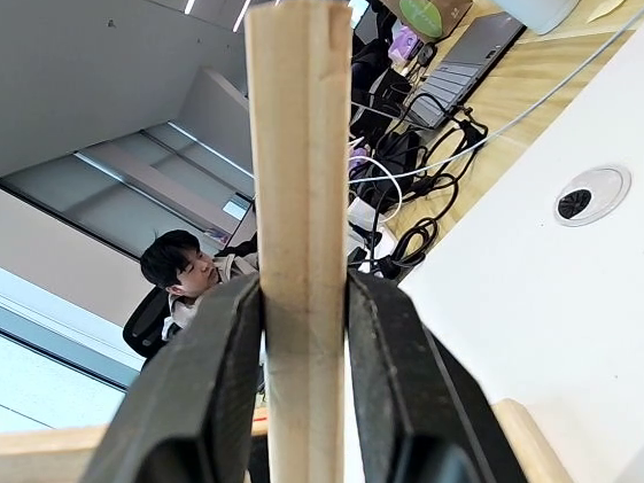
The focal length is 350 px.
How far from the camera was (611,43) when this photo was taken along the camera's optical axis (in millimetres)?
393

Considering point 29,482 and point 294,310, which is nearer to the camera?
point 294,310

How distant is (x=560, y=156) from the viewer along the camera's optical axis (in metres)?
0.352

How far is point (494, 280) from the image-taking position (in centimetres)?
33.4

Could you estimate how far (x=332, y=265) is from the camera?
0.088m

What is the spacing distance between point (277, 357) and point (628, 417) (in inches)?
8.27

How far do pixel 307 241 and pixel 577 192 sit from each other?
0.314m

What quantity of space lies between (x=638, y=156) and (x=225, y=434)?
349 mm

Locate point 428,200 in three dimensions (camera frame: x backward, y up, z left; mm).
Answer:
(-570, 65, -170)

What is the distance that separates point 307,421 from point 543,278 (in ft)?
0.865

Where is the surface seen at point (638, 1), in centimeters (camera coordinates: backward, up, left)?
(-38.9, 25.5, -33.7)

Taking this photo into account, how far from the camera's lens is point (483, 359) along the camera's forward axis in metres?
0.291

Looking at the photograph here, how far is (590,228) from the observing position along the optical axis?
0.277 metres

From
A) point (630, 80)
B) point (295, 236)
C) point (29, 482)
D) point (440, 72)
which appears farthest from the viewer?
point (440, 72)

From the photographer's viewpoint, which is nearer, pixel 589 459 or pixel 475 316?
pixel 589 459

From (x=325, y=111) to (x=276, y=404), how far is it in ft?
0.261

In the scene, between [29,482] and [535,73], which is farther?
[535,73]

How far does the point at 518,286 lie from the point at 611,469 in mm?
150

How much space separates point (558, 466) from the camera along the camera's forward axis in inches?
7.79

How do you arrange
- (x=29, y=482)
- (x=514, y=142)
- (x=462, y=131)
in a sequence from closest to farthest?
1. (x=29, y=482)
2. (x=514, y=142)
3. (x=462, y=131)

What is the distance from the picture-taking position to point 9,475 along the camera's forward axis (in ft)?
0.368

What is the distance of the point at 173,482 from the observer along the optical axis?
0.166 ft

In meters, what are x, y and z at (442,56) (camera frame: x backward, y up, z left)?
(-1.004, 0.506, -0.329)
